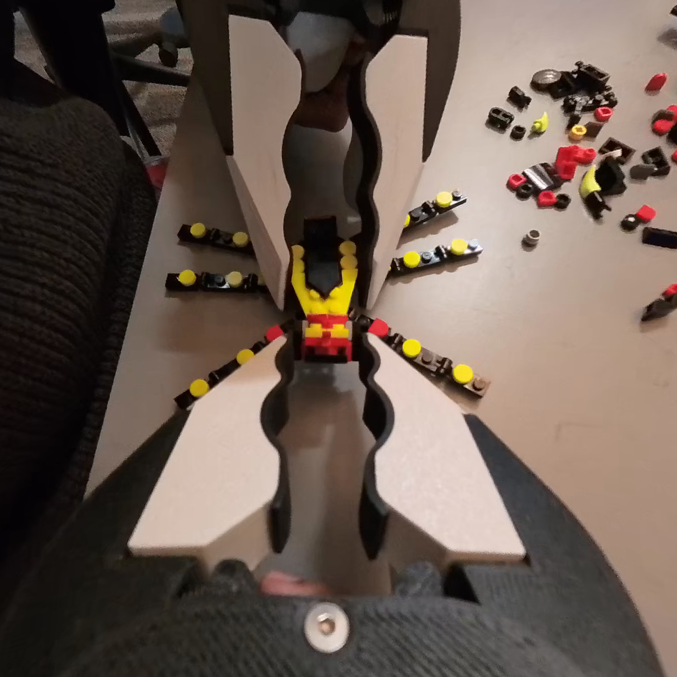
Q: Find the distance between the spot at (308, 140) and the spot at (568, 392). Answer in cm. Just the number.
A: 20.1
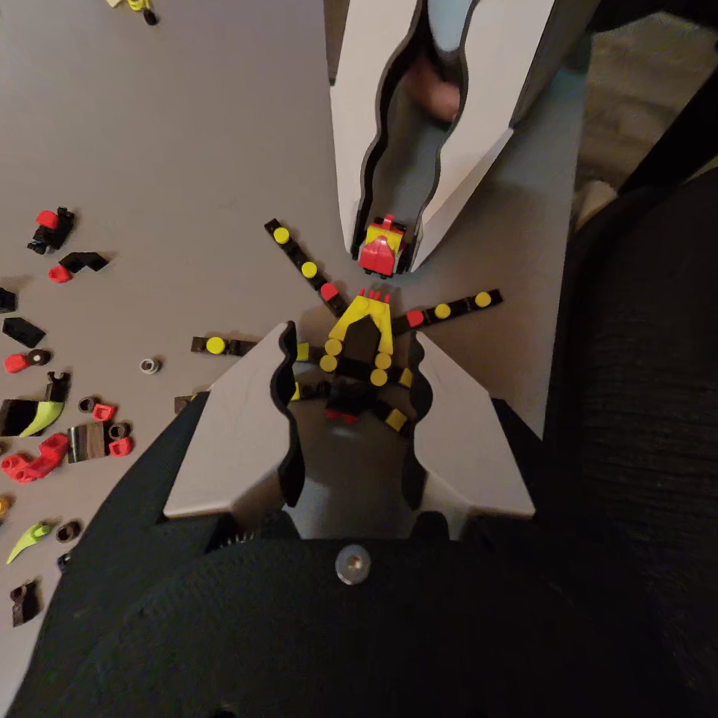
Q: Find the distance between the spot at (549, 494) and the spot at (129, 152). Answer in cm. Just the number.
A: 25.1
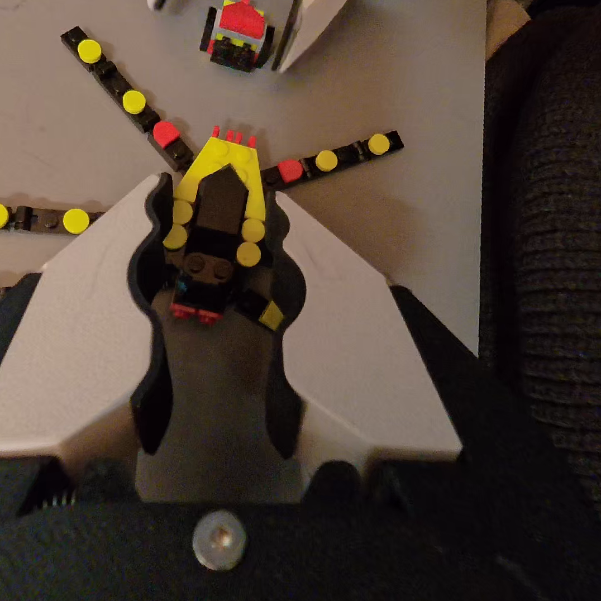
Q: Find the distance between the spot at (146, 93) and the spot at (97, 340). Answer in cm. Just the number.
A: 11.6
